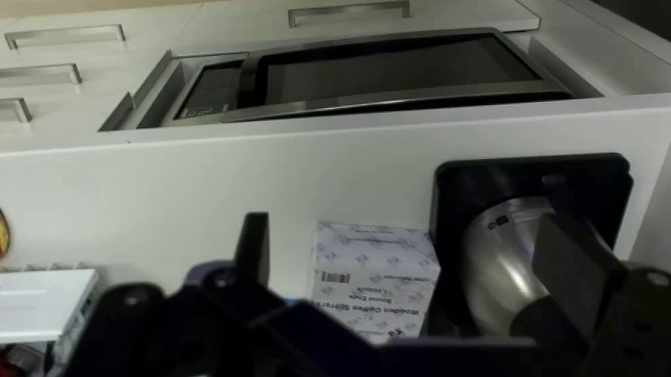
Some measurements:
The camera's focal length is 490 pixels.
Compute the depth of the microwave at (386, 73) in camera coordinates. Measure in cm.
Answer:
Approx. 77.0 centimetres
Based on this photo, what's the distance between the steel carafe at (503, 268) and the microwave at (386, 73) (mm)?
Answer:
Approx. 366 millimetres
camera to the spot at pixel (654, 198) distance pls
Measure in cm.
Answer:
Approx. 61.0 centimetres
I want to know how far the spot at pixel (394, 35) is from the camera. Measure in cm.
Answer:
Approx. 88.4 centimetres
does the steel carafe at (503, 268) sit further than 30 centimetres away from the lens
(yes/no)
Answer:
Yes
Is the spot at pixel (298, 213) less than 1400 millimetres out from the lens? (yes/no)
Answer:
Yes
